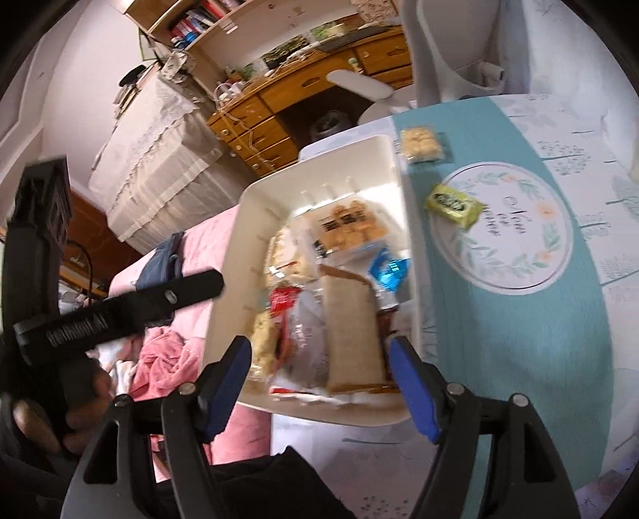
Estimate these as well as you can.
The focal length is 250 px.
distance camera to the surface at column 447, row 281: 24.7 cm
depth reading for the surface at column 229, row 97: 100.3 cm
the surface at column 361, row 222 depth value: 28.2 cm
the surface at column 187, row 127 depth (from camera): 103.1 cm
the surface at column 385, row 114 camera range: 73.1 cm
